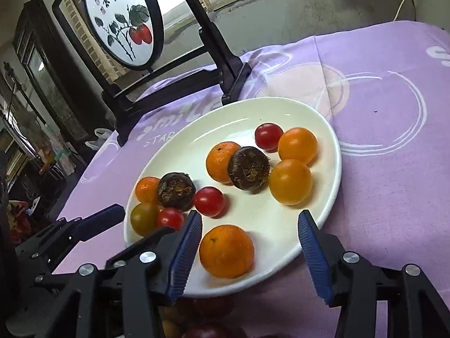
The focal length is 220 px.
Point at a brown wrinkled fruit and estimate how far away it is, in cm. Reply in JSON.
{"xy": [248, 166], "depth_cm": 20.5}
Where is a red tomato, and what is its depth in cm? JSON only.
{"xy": [208, 198], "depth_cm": 20.5}
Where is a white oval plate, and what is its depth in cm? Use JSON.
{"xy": [270, 222], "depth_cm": 19.0}
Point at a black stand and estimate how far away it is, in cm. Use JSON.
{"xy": [230, 72], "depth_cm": 39.2}
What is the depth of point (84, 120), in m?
1.235
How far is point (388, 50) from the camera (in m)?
0.277
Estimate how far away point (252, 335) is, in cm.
12.9
